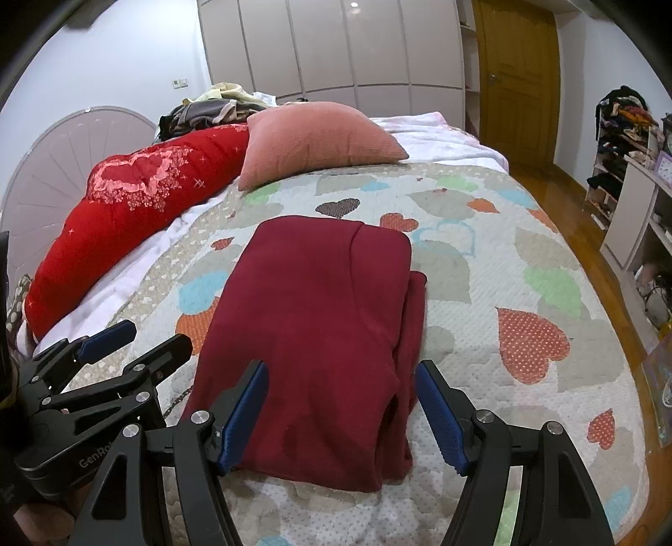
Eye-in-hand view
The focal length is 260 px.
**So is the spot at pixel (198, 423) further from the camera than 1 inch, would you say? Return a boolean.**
True

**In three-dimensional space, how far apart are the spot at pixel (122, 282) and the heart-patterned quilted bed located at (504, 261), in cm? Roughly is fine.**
67

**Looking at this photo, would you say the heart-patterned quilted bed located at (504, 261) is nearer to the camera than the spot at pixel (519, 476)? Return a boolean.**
False

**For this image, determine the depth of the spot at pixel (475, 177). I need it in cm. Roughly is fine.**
50

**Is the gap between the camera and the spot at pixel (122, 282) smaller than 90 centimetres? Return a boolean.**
True

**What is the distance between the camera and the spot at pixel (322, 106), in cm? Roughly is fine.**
57

